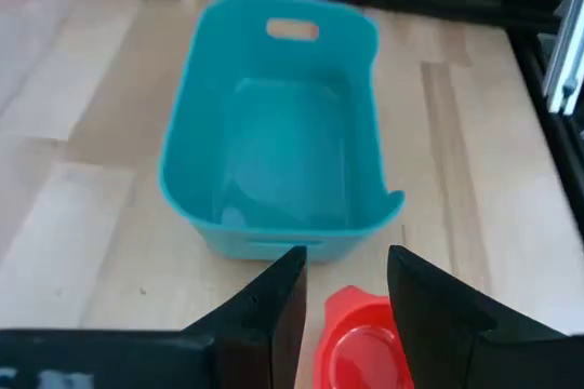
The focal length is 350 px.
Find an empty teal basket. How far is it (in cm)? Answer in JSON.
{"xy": [273, 141], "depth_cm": 23.6}
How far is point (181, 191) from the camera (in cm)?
16.2
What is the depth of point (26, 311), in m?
0.167
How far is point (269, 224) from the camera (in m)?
0.205
